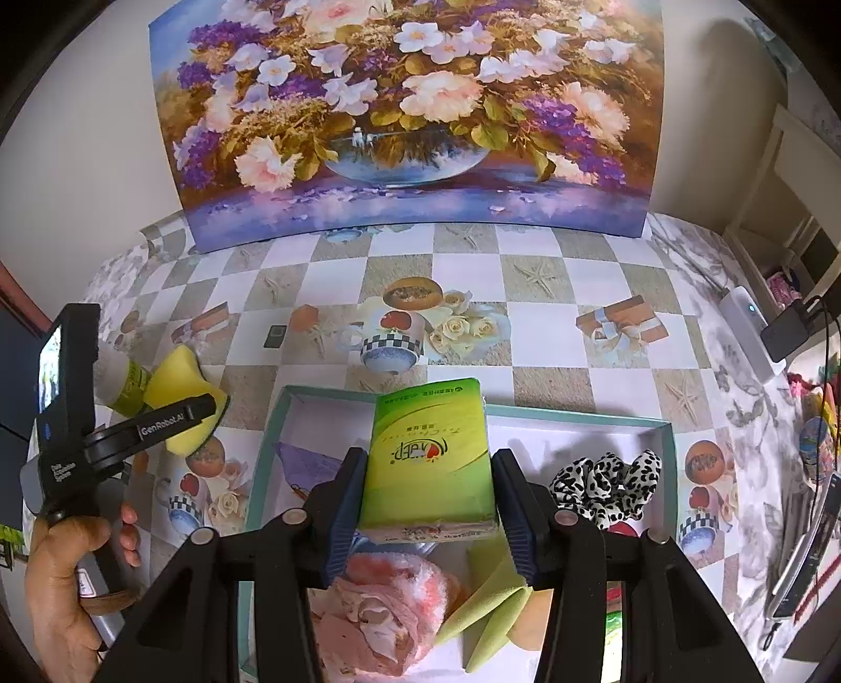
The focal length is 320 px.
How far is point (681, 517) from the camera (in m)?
0.178
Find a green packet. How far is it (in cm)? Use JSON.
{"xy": [427, 477], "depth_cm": 10.0}
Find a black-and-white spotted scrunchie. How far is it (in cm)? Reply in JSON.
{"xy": [608, 492], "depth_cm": 16.9}
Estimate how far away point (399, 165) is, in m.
0.283
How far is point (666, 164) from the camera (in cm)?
28.6
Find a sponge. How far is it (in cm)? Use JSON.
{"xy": [176, 380], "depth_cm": 23.6}
